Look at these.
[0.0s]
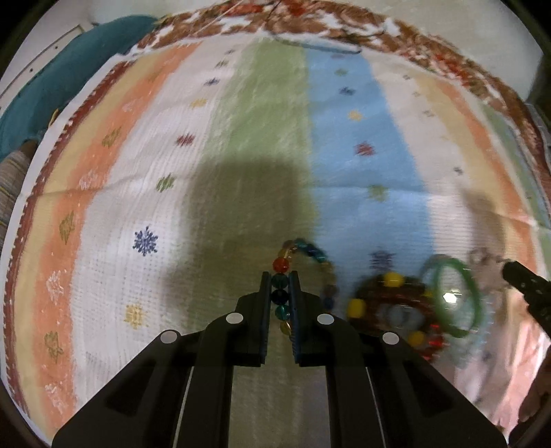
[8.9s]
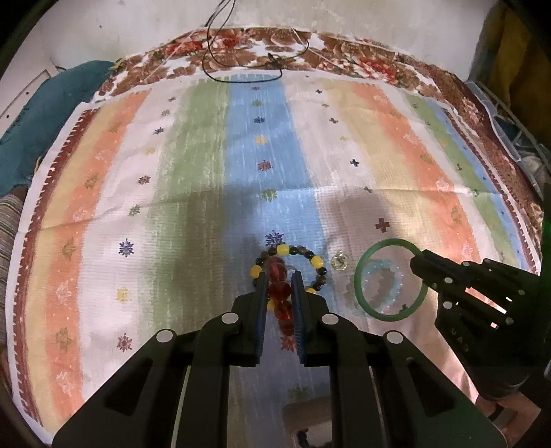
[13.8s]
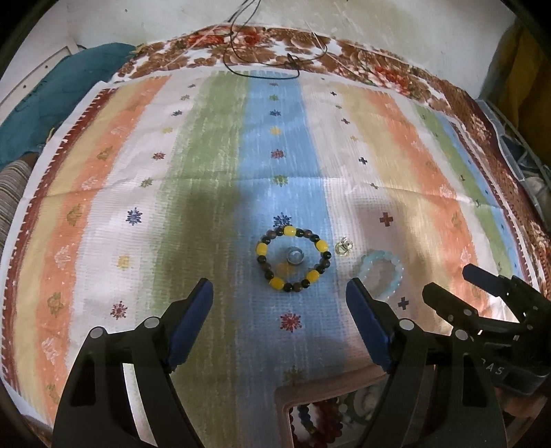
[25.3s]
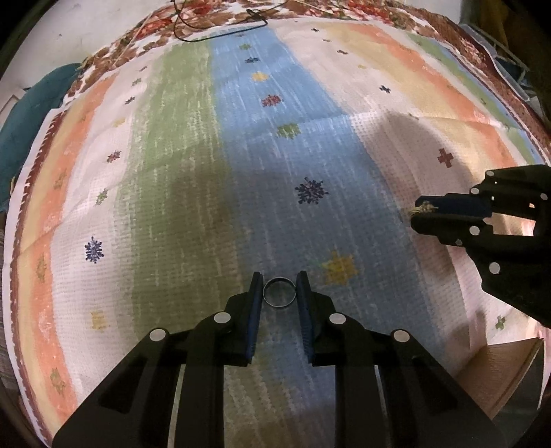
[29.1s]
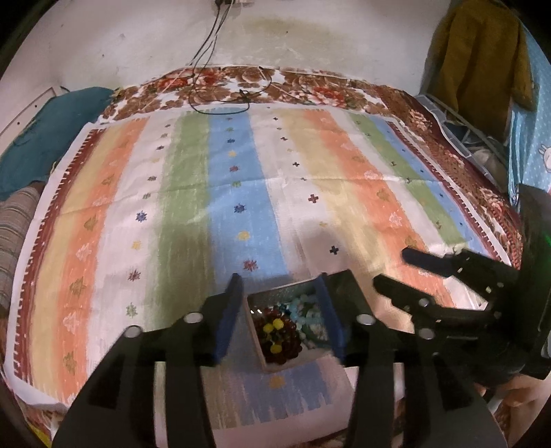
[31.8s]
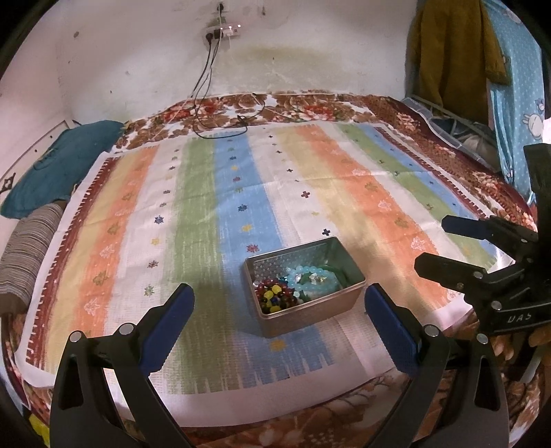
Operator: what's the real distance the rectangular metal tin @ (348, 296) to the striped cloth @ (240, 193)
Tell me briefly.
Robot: 0.336m
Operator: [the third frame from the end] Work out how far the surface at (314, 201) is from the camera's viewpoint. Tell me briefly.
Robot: Estimated at 0.143m.
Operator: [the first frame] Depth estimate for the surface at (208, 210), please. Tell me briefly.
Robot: Roughly 0.158m.
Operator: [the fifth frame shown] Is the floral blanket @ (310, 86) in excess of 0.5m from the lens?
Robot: Yes.
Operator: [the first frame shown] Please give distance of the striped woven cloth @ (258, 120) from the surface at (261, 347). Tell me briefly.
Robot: My estimate is 0.206m.
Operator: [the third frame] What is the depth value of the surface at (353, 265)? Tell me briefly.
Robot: 0.233m from the camera.
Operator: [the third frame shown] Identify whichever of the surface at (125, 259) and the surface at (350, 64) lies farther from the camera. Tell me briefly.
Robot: The more distant is the surface at (350, 64).
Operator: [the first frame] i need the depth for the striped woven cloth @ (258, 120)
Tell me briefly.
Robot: That's 0.201m.
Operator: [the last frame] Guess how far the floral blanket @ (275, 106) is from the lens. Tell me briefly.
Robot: The floral blanket @ (275, 106) sits about 0.880m away.
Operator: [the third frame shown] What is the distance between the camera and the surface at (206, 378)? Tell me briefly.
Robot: Approximately 0.153m.
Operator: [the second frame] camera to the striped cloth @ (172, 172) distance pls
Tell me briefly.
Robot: About 0.276m from the camera.
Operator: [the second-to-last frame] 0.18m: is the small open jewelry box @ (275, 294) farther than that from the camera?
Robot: Yes.
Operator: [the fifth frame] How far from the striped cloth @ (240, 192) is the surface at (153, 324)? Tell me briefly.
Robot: My estimate is 0.280m.
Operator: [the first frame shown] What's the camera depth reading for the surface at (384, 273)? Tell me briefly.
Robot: Looks like 0.145m.
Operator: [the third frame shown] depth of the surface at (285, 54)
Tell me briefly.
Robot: Somewhere near 0.511m.
